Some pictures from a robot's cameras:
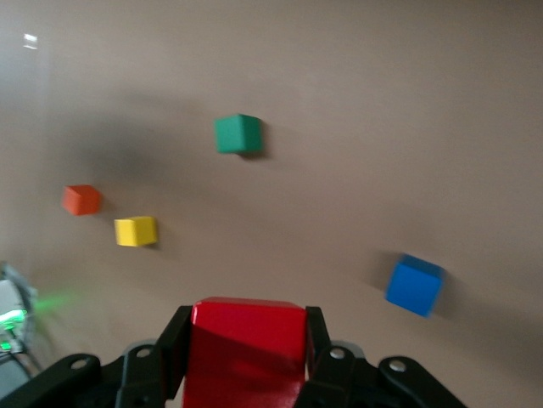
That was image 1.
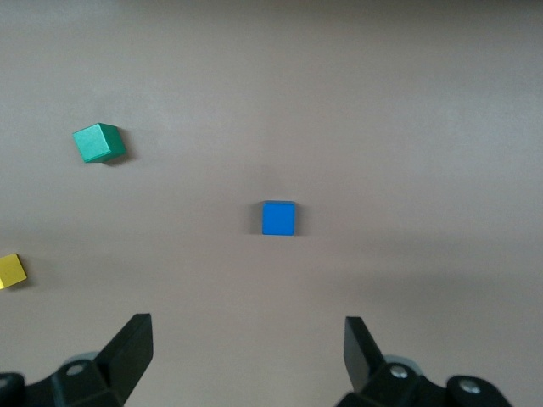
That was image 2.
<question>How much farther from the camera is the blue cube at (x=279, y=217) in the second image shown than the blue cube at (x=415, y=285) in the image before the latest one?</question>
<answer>14.5cm</answer>
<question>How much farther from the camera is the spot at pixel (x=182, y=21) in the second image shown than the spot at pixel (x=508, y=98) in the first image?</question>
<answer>18.1cm</answer>
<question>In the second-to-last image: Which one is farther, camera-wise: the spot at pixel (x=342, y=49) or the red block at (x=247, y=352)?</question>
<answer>the spot at pixel (x=342, y=49)</answer>
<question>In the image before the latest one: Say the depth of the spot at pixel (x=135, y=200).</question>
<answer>66.0cm</answer>
